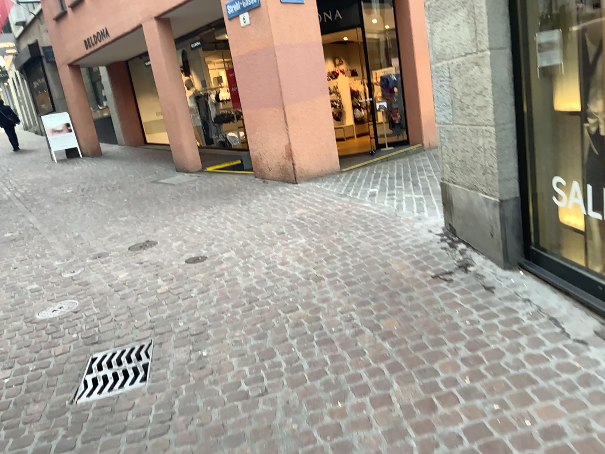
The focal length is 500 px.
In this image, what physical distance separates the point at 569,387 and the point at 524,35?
1.95 metres

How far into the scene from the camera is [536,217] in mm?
3164

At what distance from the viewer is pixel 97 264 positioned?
15.4 feet

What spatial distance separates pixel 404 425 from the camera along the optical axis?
2012 mm

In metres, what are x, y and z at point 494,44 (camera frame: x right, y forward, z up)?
(1.14, 2.90, 1.05)

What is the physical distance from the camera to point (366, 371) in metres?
2.41

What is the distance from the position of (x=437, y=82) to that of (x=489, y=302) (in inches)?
67.7

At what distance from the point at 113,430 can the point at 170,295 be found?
1.52 metres

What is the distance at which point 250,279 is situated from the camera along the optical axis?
380cm

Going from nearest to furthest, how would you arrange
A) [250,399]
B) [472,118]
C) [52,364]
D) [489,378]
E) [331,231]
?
[489,378] < [250,399] < [52,364] < [472,118] < [331,231]

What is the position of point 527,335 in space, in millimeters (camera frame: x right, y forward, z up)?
(1131, 2471, -534)

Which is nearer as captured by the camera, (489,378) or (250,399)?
(489,378)

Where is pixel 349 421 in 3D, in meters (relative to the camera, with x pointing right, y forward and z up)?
(0.22, 2.10, -0.81)

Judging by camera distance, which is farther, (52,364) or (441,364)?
(52,364)

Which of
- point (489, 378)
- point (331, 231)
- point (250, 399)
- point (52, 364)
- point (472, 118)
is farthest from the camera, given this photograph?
point (331, 231)

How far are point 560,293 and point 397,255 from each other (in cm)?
124

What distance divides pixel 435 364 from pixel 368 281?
1094 millimetres

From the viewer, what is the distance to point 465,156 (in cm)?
346

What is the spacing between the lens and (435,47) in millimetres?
3627

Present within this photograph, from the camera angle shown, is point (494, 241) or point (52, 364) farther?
point (494, 241)

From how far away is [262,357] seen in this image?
8.86 ft

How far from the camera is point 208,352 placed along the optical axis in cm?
285

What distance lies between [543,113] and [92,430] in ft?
9.38
